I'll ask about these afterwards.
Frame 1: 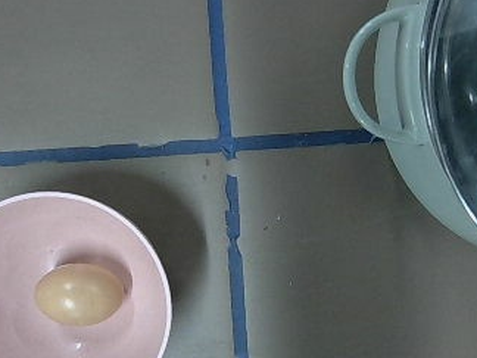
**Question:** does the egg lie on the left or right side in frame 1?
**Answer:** Left

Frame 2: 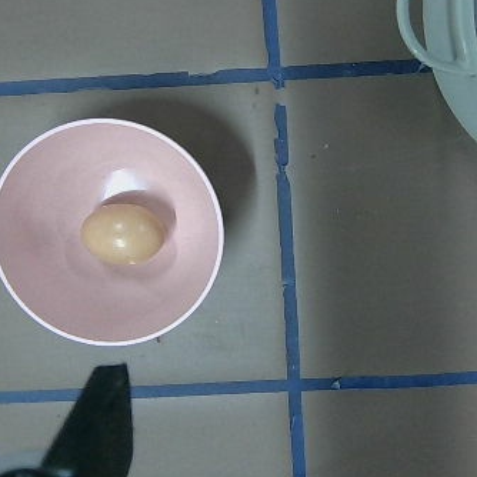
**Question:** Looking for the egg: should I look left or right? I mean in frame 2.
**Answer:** Left

